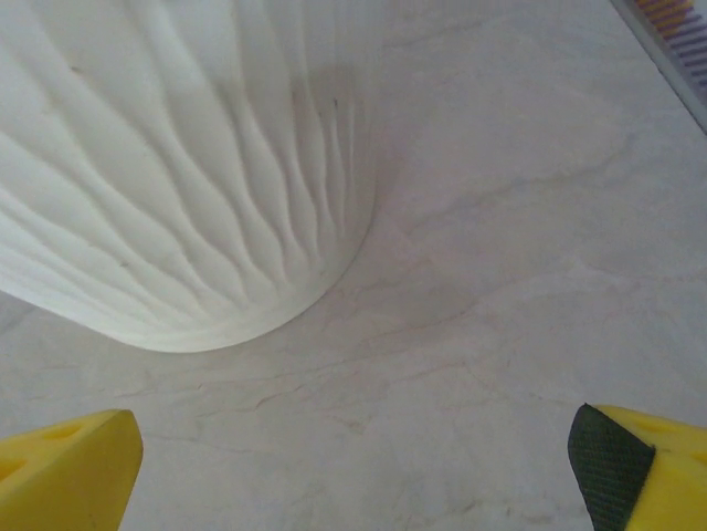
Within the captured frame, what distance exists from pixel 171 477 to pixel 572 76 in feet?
1.23

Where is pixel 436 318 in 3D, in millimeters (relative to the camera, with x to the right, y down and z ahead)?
(50, 29, 244)

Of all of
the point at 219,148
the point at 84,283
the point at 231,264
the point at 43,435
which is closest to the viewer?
the point at 43,435

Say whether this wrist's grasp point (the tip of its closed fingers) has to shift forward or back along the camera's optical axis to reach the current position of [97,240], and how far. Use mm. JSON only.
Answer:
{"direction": "forward", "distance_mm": 31}

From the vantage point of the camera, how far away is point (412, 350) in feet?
0.78

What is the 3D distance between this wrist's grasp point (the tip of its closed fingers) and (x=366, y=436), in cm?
13.4

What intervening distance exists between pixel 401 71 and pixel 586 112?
0.14 m

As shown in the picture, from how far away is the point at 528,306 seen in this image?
24.2 centimetres

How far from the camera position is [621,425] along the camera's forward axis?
0.08 meters

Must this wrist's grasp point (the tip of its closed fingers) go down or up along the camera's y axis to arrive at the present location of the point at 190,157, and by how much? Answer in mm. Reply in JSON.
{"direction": "up", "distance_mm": 64}

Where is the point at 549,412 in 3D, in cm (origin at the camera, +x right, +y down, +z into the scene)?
(10.0, 7.2, 21.5)

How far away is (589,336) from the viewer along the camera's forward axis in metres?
0.23

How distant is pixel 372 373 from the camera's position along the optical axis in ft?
0.76

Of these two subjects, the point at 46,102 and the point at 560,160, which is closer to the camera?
the point at 46,102

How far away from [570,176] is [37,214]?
0.29m

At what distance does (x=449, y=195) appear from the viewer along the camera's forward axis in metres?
0.28

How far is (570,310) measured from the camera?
239mm

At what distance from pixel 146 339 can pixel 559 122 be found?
30.0cm

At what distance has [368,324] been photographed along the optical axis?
245 mm

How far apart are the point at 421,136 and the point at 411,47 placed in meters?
0.10

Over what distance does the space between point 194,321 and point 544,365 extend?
17.8 cm

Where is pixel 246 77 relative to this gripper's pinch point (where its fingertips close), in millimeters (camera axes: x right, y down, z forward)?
(-26, -81, 12)

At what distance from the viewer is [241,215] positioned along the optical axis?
0.14 m

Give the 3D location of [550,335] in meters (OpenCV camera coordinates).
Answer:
(0.109, 0.037, 0.233)

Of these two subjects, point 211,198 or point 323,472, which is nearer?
point 211,198

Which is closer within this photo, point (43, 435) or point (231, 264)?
point (43, 435)

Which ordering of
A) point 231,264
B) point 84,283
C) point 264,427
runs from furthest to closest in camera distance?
point 264,427 > point 231,264 > point 84,283
